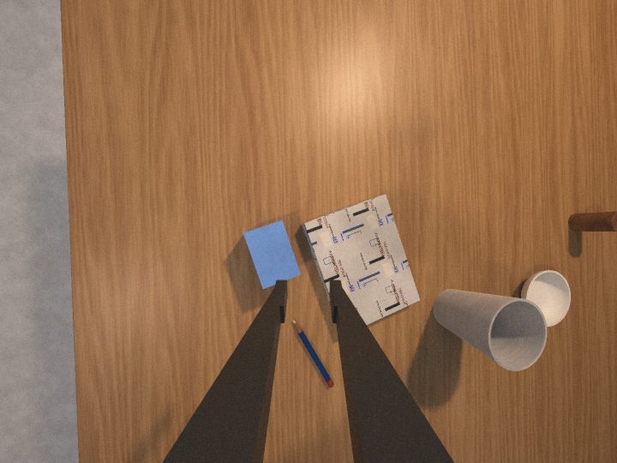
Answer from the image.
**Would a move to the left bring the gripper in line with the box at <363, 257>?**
no

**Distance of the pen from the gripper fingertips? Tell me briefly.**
243 millimeters in a straight line.

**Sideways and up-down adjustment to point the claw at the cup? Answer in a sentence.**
Move 272 millimeters to the right and 161 millimeters down.

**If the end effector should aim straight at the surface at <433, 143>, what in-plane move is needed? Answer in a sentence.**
That's 196 millimeters to the right and 71 millimeters up.

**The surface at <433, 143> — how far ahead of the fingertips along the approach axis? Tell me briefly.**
294 millimeters or so.

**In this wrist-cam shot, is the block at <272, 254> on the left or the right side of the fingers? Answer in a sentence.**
I'd say left.

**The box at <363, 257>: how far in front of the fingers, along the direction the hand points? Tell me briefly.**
187 millimeters.

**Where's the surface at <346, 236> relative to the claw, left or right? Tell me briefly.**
Confirmed: right.

